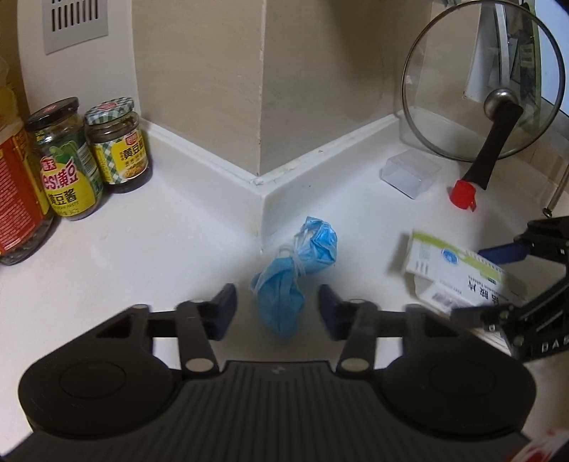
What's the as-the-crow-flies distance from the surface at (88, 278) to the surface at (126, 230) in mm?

approximately 64 mm

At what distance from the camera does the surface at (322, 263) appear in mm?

approximately 194 mm

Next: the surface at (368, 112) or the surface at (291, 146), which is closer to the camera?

the surface at (291, 146)

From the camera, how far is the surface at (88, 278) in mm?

approximately 183 mm

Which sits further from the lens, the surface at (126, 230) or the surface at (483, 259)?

the surface at (126, 230)

